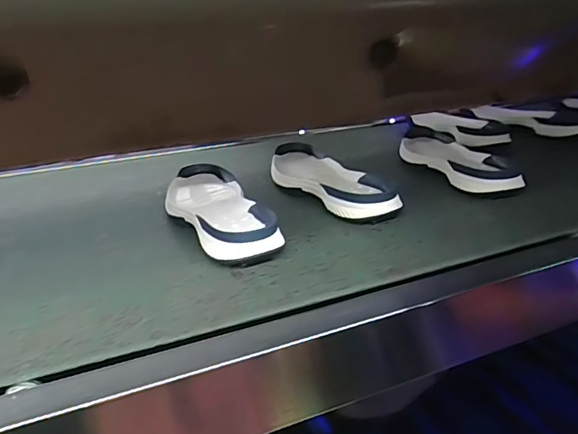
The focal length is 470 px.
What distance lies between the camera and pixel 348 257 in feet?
1.905

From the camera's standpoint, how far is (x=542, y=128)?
1178 mm

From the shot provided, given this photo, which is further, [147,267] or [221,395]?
[221,395]

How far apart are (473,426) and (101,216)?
84.9 centimetres

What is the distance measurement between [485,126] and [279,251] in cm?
78.0

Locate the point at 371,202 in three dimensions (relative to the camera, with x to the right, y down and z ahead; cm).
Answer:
(12.1, -2.1, 68.5)

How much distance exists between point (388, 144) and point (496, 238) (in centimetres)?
53.9

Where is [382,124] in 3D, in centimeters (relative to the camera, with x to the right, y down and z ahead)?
(25.9, -25.6, 130.3)

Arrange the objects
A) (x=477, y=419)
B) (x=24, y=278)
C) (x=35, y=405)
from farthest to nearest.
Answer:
1. (x=477, y=419)
2. (x=24, y=278)
3. (x=35, y=405)

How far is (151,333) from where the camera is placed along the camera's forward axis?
1.485 feet

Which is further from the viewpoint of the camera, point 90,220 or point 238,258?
point 90,220

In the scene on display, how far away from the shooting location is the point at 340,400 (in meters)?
0.846

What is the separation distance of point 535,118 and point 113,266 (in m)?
1.100

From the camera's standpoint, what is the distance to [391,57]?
0.241 m

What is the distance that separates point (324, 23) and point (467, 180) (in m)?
0.610

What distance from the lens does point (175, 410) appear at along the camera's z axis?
81.7 cm

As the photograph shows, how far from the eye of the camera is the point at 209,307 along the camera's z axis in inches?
19.34

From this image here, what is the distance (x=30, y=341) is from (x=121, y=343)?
0.317 ft

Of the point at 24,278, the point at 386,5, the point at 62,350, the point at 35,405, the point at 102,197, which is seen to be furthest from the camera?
the point at 102,197

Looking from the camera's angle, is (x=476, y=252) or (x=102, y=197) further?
(x=102, y=197)

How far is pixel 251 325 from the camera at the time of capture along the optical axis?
0.454 metres

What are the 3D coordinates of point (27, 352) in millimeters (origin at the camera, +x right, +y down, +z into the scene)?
(-245, 127, 441)

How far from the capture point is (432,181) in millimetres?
840
